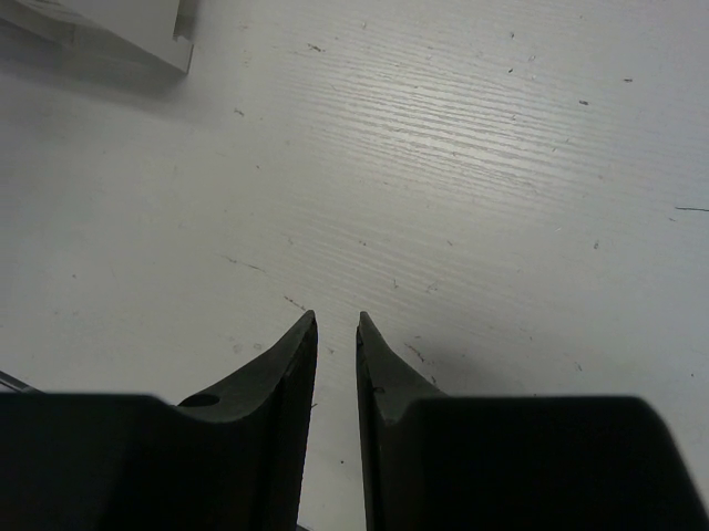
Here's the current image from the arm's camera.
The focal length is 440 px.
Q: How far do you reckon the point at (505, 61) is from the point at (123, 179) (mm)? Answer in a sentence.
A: In the real scene, the point at (505, 61) and the point at (123, 179) are separated by 256mm, point to point.
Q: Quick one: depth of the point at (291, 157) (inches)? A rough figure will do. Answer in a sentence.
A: The camera is separated from the point at (291, 157) by 10in.
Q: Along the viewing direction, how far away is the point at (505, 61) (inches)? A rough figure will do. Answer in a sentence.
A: The estimated depth of the point at (505, 61) from the camera is 9in.
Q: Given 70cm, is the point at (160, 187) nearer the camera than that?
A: Yep.
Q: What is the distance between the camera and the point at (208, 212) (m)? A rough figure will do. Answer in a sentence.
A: The range from the camera to the point at (208, 212) is 0.28m.
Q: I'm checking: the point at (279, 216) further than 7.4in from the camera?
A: Yep.
